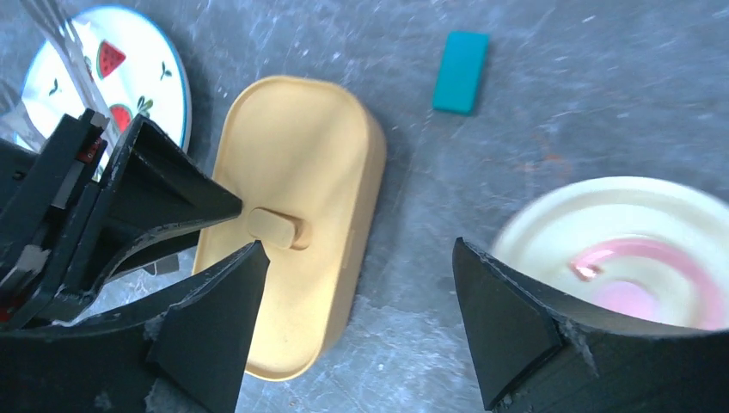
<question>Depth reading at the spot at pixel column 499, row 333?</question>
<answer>10.0 centimetres</answer>
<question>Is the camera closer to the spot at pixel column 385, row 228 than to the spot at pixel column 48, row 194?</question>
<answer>no</answer>
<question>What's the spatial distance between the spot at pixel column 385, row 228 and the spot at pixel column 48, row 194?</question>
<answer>18.4 centimetres</answer>
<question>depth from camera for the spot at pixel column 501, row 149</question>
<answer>24.0 centimetres</answer>
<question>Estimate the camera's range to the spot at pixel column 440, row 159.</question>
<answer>25.2 centimetres</answer>
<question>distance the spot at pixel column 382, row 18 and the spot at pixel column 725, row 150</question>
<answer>22.3 centimetres</answer>
